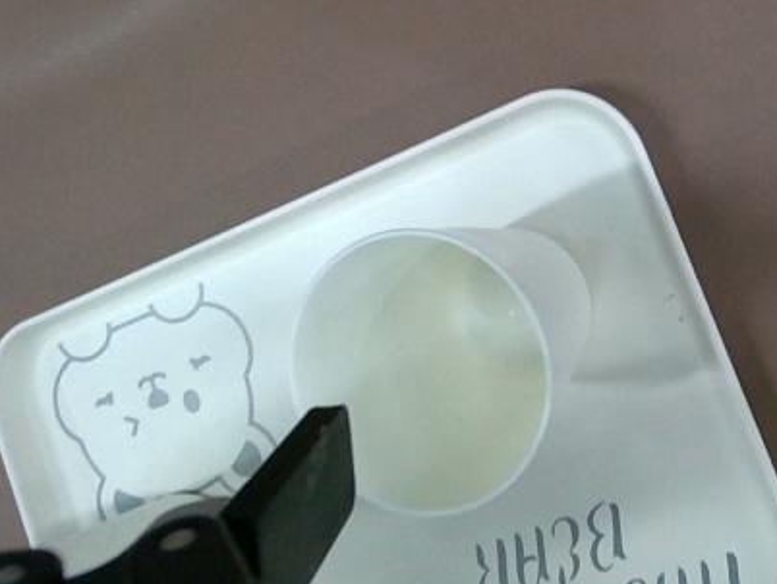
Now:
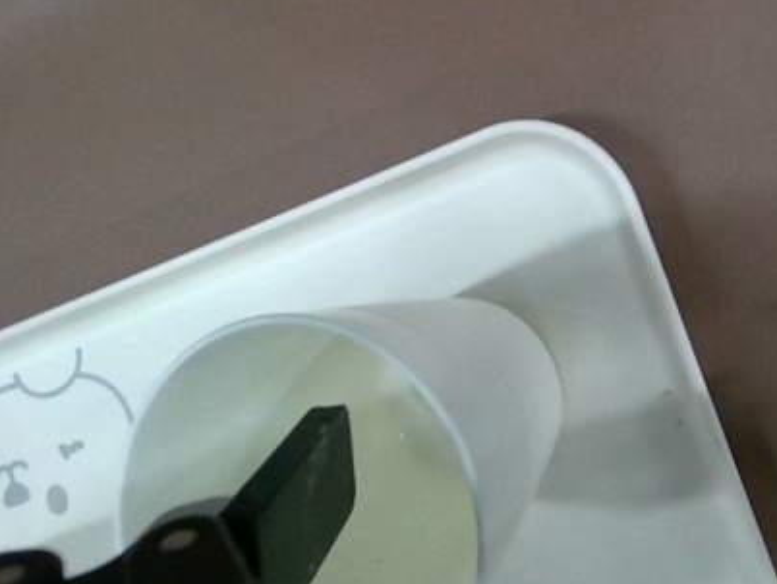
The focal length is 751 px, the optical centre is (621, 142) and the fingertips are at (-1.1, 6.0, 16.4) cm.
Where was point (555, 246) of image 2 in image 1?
[581, 187]
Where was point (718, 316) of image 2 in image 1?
[710, 236]
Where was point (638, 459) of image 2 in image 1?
[650, 346]
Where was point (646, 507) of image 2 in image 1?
[657, 383]
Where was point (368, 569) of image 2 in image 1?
[452, 425]
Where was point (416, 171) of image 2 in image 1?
[470, 131]
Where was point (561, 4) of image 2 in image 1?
out of view
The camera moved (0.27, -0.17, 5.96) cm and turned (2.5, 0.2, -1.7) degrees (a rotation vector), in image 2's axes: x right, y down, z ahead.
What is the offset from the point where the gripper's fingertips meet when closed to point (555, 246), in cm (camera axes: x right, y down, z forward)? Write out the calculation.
Same point in image 1: (581, 187)
Lens distortion: small
With the camera's turn undone = (581, 187) rotated by (-2.5, -0.2, 1.7) degrees = (576, 219)
Shift in y = 219 − 246 = -27 px
Pixels from centre = 219 − 142 = 77 px
Depth = (focal length × move down − pixels from centre × move ahead) ÷ shift = (751 × (-0.17) − 77 × 5.96) ÷ (-27) = (-127.67 − 458.92) ÷ (-27) = -586.59 ÷ (-27) = 21.7 cm
Right of the camera = (x − centre x) × depth ÷ focal length = (555 − 621) × 21.7 ÷ 751 = -1.9 cm
Down from the camera = (y − centre y) × depth ÷ focal length = (246 − 142) × 21.7 ÷ 751 = 3.0 cm
From the fingertips = (right, down, depth) − fingertips = (-1.9, 3.0, 21.7) − (-1.1, 6.0, 16.4) = (-0.8, -3.0, 5.3) cm
Between the fingers? no
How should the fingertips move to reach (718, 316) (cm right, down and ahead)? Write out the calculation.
Same point in image 1: (710, 236)
Lens distortion: small
With the camera's turn undone = (710, 236) rotated by (-2.5, -0.2, 1.7) degrees = (705, 272)
Shift in y = 272 − 316 = -44 px
Pixels from centre = 272 − 142 = 130 px
Depth = (focal length × move down − pixels from centre × move ahead) ÷ shift = (751 × (-0.17) − 130 × 5.96) ÷ (-44) = (-127.67 − 774.8) ÷ (-44) = -902.47 ÷ (-44) = 20.5 cm
Right of the camera = (x − centre x) × depth ÷ focal length = (718 − 621) × 20.5 ÷ 751 = 2.6 cm
Down from the camera = (y − centre y) × depth ÷ focal length = (316 − 142) × 20.5 ÷ 751 = 4.7 cm
From the fingertips = (right, down, depth) − fingertips = (2.6, 4.7, 20.5) − (-1.1, 6.0, 16.4) = (3.7, -1.3, 4.1) cm
Between the fingers? no
